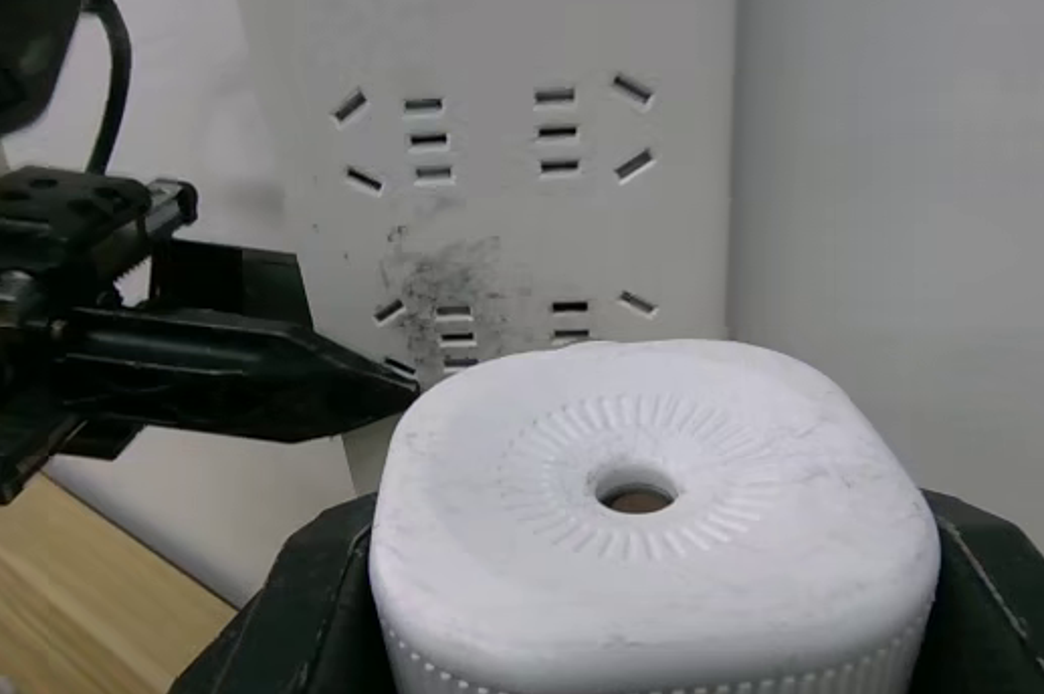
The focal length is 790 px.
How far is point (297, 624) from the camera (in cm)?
6.8
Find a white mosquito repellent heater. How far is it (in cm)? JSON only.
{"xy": [645, 525], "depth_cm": 7.7}
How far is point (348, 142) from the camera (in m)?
0.15
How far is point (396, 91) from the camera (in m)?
0.14
